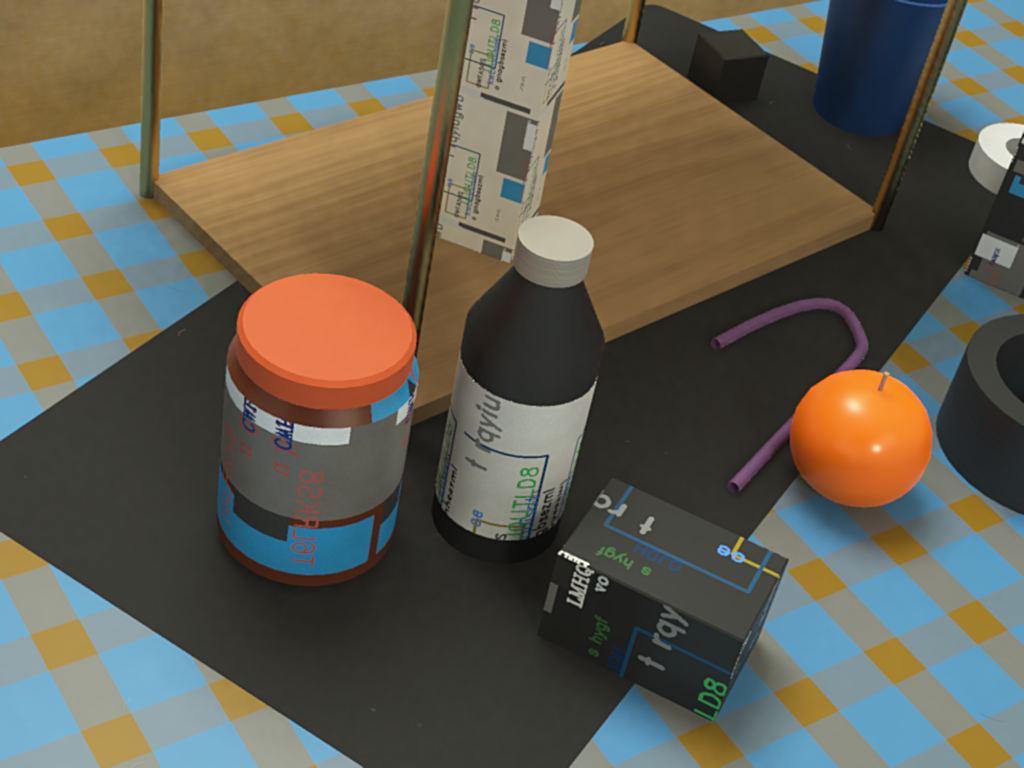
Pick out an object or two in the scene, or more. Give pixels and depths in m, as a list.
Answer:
- jar (315,428): 0.629 m
- bottle (520,399): 0.661 m

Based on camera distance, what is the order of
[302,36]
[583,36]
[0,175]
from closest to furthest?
[0,175] → [302,36] → [583,36]

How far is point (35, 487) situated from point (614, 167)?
0.404m

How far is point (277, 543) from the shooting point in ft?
2.202

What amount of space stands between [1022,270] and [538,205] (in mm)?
281

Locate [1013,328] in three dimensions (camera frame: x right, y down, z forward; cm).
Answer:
(25.5, -2.8, 83.9)

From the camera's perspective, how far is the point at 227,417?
65.7cm

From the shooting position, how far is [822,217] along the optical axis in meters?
0.959

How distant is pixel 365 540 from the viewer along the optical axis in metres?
0.683

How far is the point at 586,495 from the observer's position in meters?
0.764

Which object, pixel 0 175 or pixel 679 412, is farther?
pixel 0 175

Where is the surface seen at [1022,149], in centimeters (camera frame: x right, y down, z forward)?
(27.8, -12.8, 90.0)

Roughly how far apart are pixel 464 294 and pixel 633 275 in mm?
98

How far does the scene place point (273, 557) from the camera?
677mm

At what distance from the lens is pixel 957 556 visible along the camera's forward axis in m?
0.773

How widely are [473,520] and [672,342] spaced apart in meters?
0.201

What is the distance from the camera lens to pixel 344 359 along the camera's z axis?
63.1 centimetres

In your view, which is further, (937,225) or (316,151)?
(937,225)
